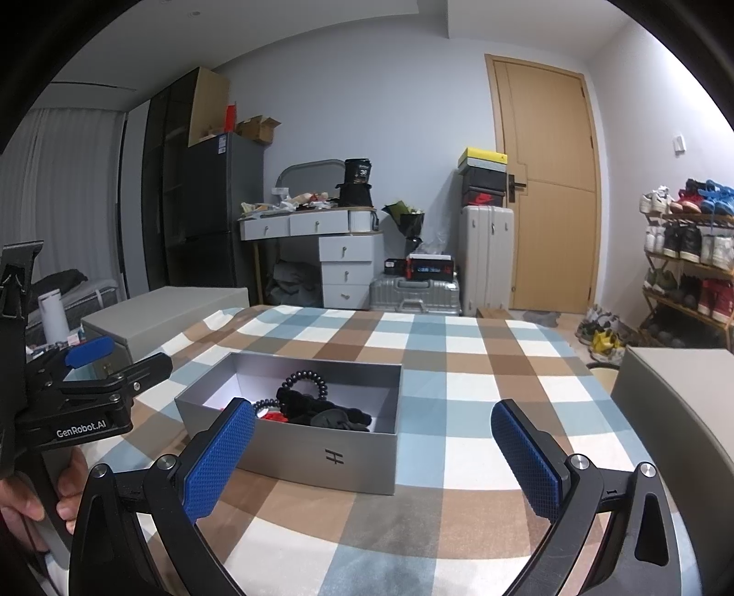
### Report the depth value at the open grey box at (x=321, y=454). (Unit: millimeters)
Roughly 173 mm from the viewpoint.

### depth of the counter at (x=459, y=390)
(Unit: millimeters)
315 mm or so.

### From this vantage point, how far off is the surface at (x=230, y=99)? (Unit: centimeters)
Close to 185.4 cm.

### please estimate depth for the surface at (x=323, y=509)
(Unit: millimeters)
It's about 167 mm away.

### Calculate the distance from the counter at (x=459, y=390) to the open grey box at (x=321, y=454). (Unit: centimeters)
I get 19.6 cm.

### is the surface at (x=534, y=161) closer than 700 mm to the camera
No

